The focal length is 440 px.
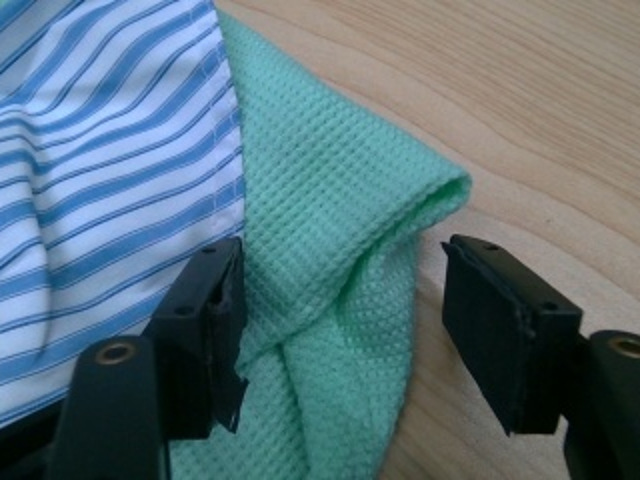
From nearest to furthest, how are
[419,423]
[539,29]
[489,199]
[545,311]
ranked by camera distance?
[545,311]
[419,423]
[489,199]
[539,29]

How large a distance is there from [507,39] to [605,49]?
32mm

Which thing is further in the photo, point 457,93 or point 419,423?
point 457,93

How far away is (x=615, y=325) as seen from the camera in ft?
0.36

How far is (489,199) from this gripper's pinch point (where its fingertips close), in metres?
0.05

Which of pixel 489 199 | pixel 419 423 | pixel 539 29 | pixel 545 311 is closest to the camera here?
pixel 545 311

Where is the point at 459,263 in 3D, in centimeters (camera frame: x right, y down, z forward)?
(2.7, 0.4, 8.6)

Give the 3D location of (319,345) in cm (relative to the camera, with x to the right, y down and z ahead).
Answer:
(0.0, 2.4, 10.0)

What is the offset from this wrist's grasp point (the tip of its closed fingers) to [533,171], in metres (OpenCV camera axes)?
(0.056, -0.026, 0.014)

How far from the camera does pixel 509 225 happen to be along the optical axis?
0.12 m

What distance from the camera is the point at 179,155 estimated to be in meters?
0.11

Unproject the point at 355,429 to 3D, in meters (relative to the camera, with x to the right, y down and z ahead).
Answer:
(0.007, 0.041, 0.094)

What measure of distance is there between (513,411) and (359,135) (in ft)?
0.22

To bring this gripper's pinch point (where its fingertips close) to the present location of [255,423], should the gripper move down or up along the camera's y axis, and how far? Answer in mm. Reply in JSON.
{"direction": "down", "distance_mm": 33}

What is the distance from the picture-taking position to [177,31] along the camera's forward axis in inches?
4.46

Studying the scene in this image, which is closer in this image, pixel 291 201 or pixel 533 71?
pixel 291 201

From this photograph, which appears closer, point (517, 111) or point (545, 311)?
point (545, 311)

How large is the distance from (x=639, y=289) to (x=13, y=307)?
0.482 ft

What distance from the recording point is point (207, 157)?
0.11 meters

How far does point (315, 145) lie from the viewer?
0.342ft

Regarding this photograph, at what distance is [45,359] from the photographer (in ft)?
0.27

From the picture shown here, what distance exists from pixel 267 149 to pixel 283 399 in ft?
0.19

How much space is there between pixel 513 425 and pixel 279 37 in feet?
0.44

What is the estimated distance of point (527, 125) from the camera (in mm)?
133

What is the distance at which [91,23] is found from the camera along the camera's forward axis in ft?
0.38

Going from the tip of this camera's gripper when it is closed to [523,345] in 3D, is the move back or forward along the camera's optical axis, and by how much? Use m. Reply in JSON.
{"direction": "back", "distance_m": 0.047}

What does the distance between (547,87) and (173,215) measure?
0.12 meters
